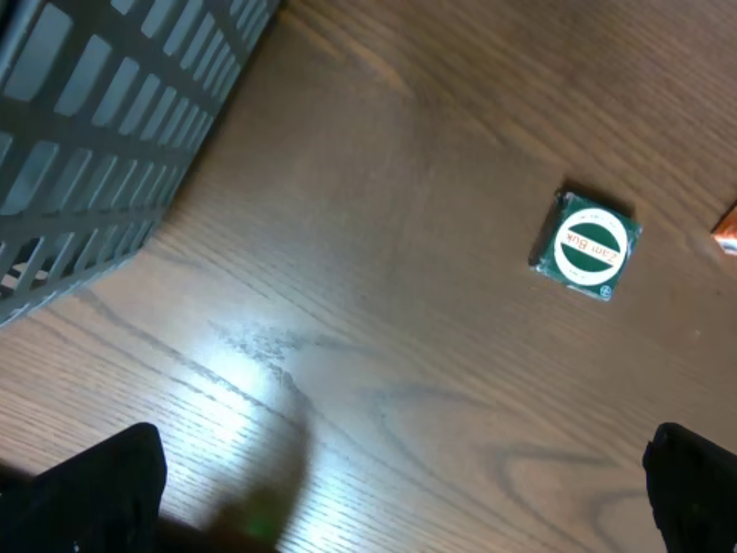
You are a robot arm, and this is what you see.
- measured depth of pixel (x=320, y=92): 14.3 in
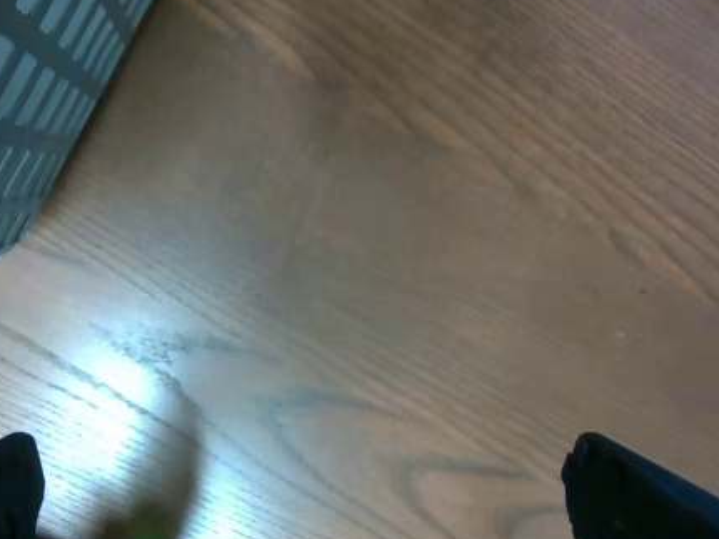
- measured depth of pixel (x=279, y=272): 14.8 in
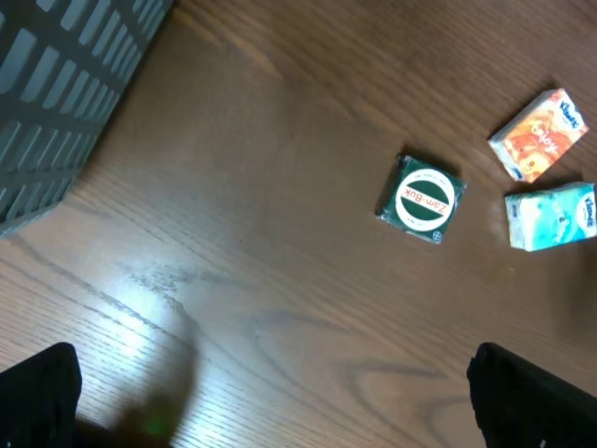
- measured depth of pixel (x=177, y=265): 14.6 in
